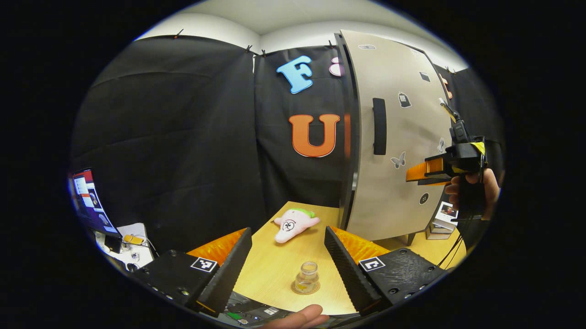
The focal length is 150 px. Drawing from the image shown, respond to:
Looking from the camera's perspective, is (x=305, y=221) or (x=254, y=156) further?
(x=254, y=156)

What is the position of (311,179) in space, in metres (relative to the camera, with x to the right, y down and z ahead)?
(0.121, 0.094, 0.887)

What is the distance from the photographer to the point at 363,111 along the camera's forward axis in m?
0.289

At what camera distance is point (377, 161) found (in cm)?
30.6

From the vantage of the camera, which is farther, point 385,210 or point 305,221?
point 305,221

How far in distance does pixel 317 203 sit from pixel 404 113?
787mm

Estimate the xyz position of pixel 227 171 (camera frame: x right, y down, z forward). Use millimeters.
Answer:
(-393, 33, 823)

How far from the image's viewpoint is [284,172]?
0.937m

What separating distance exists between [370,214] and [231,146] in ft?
2.638

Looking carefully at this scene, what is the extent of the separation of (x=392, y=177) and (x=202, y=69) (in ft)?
3.685

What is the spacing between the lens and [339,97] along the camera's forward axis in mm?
753

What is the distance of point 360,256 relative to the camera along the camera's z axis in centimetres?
8.0

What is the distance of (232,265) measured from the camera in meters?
0.075

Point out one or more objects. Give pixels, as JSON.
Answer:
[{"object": "coaster", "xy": [316, 289]}]

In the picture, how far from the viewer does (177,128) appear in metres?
0.600

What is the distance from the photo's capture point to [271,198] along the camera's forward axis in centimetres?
101.5

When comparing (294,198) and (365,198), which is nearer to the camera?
(365,198)

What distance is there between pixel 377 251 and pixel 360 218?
1.023 ft
